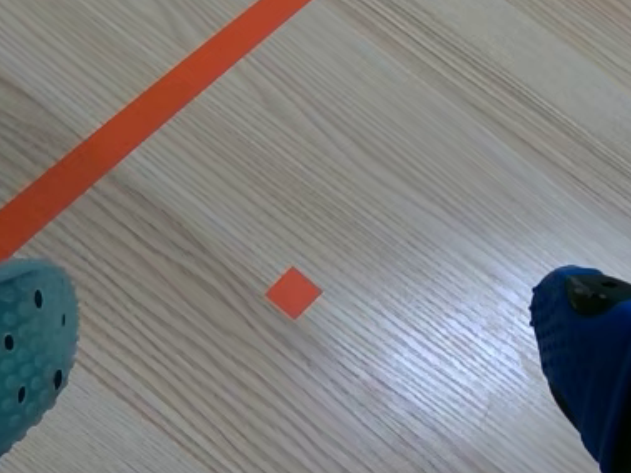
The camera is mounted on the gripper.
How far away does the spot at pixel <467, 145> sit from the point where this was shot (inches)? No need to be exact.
14 inches

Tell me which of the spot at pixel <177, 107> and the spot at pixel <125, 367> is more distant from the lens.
The spot at pixel <177, 107>

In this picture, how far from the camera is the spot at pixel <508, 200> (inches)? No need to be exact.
14 inches

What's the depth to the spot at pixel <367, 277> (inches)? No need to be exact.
13 inches

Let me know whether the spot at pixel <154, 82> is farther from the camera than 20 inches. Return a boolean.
False

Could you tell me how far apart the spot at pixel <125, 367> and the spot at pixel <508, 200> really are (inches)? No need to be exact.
8 inches

